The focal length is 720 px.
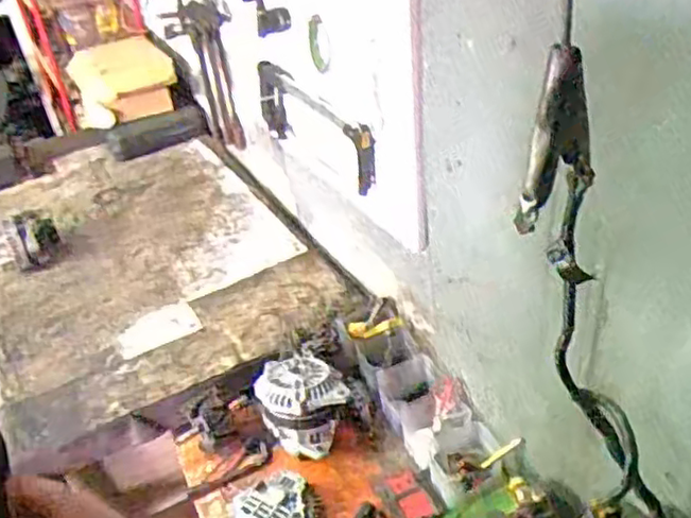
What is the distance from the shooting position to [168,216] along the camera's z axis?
178.1 centimetres

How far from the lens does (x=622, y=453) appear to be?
0.637m

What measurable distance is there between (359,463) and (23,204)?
118.4cm

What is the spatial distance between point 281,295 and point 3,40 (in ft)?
5.118

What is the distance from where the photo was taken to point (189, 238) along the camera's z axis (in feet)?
5.455

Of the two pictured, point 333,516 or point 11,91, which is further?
point 11,91

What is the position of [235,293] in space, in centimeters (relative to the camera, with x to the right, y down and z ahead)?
(-23.5, 7.3, 153.6)

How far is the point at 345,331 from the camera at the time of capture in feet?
4.447

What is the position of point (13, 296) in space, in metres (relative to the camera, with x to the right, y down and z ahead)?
(-0.742, 0.084, 1.614)

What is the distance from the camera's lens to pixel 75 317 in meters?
1.495

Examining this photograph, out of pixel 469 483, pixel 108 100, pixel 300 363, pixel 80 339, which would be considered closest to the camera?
pixel 469 483

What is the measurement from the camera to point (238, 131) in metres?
1.607

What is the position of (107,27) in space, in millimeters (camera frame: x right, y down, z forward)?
(-713, -695, 2165)

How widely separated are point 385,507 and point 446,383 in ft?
0.761

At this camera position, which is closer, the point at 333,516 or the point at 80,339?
the point at 333,516

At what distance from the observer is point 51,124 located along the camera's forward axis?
255.8 centimetres

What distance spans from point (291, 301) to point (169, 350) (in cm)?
26.6

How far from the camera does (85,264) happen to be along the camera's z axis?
1615 mm

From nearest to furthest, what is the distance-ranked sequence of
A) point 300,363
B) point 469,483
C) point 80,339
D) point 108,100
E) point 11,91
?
point 469,483
point 300,363
point 80,339
point 108,100
point 11,91

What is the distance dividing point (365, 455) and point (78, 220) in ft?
3.219

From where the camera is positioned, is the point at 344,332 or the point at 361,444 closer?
the point at 361,444

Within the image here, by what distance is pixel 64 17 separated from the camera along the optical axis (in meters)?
2.228

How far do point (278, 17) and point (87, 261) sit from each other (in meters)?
0.777
